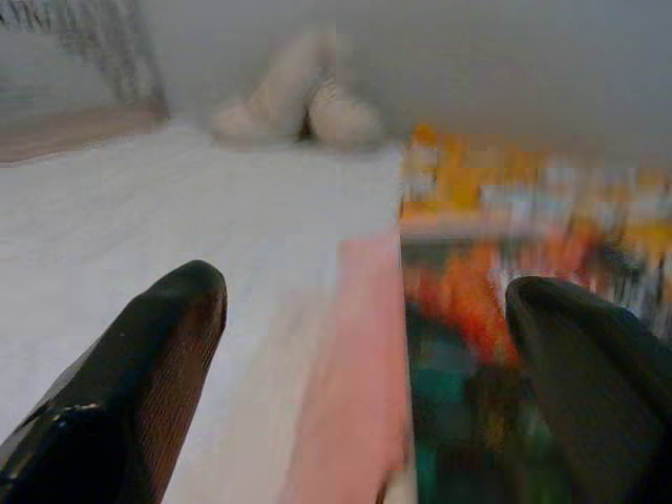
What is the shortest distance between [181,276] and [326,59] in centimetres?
110.3

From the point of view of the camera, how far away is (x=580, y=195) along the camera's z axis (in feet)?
2.915

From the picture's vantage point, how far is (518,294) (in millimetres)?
100

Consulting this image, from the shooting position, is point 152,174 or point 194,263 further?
point 152,174

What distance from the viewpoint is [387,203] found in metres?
0.793

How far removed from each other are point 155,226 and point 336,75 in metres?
0.657

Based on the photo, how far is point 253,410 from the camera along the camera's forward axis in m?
0.335

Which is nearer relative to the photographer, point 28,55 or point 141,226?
point 141,226

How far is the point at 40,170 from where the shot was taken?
0.886 metres

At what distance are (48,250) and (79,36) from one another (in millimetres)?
676

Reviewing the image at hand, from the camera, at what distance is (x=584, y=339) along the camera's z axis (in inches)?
2.97

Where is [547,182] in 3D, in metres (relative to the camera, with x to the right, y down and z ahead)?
(0.475, -0.150, 0.977)

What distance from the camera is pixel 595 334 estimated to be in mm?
73

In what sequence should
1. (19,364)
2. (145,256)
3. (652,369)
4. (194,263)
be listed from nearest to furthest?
(652,369) → (194,263) → (19,364) → (145,256)

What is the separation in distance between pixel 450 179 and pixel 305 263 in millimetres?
498

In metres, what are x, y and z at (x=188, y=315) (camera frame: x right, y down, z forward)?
(-0.027, 0.012, 0.078)

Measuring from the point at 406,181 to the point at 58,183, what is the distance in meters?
0.693

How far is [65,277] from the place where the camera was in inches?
20.46

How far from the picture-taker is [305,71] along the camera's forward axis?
108.5 centimetres

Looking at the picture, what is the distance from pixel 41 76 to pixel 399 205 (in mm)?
825

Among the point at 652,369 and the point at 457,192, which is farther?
the point at 457,192

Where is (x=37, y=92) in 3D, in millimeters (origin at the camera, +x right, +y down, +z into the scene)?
(-647, -334, 928)

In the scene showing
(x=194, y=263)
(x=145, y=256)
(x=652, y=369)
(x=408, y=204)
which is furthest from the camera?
(x=408, y=204)
